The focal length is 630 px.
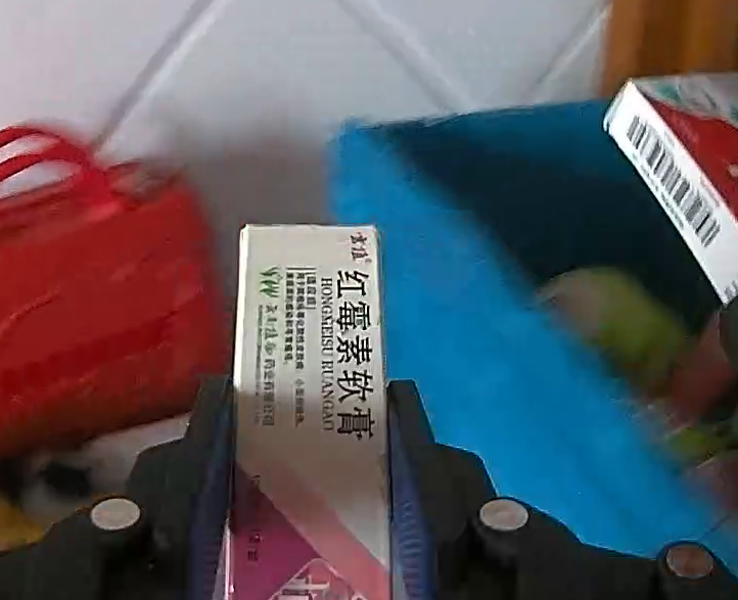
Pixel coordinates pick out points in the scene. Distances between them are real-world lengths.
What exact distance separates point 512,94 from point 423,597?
73.9 centimetres

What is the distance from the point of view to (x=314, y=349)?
122 millimetres

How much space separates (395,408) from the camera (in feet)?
0.38

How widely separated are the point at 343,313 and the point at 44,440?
1.540 ft

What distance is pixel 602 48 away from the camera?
757 millimetres

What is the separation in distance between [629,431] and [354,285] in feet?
0.46

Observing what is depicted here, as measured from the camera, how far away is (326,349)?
12.3 centimetres

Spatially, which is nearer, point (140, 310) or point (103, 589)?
point (103, 589)

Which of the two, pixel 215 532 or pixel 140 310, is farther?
pixel 140 310

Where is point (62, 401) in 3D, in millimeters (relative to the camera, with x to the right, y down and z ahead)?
(-253, 90, 482)

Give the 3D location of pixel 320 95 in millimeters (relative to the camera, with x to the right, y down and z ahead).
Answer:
(-48, -210, 629)

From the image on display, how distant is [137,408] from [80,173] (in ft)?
0.69

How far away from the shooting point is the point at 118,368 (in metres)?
0.50

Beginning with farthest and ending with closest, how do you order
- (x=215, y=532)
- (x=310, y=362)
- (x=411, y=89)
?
(x=411, y=89), (x=310, y=362), (x=215, y=532)

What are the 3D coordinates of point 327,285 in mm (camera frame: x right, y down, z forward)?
(-8, -3, 127)

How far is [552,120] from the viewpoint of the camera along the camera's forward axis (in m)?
0.49

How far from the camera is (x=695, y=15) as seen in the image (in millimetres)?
664

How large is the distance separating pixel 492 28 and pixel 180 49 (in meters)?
0.36

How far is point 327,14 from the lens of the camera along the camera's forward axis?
58.1 centimetres

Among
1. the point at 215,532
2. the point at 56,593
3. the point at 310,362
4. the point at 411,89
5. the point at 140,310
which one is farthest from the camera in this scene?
the point at 411,89

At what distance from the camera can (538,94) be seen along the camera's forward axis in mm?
754
